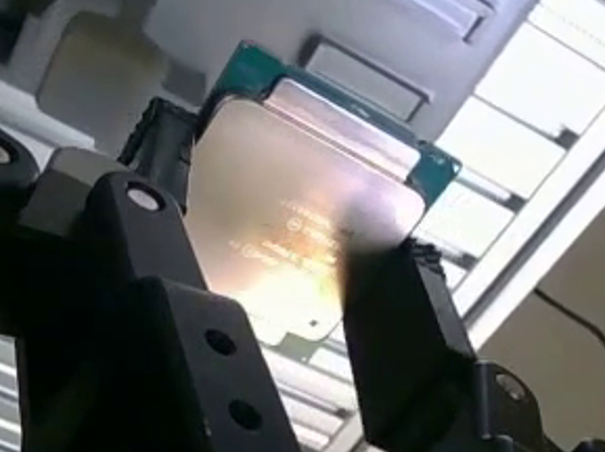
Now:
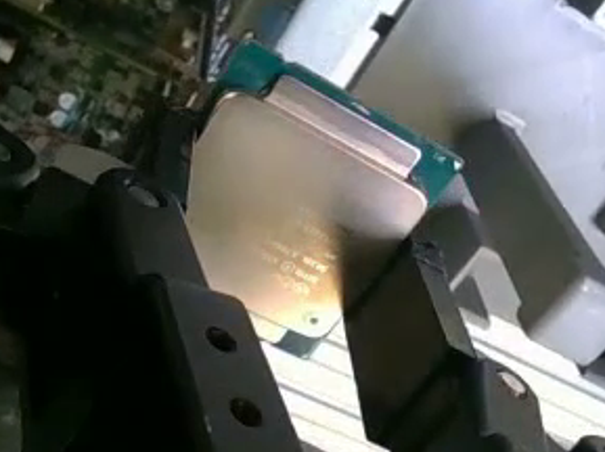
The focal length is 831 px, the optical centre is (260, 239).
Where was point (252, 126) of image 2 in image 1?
moved
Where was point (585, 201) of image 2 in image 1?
[280, 39]
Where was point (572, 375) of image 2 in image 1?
hidden
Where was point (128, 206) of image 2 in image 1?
on the gripper
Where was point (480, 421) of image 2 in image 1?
on the gripper
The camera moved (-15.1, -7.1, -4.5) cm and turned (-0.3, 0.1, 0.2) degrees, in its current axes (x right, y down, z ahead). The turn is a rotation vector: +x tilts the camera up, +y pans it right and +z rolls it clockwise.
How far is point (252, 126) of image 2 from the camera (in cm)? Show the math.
Same point in image 1: it moved, so can't triangulate
Depth ≈ 13.5 cm
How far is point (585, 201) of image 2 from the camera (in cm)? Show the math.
Same point in image 1: (280, 39)
Lens distortion: small
Corrected for the turn = (280, 39) rotated by (0.3, -0.1, -0.2) degrees = (278, 34)
Shift in x = 278 - 585 = -307 px
Pixels from centre = 278 - 260 = 18 px
Depth = (focal length * move right - pixels from centre * move ahead) / shift = (831 * (-15.1) - 18 * (-4.5)) / (-307) = (-12548.1 - (-81)) / (-307) = -12467.1 / (-307) = 40.6 cm
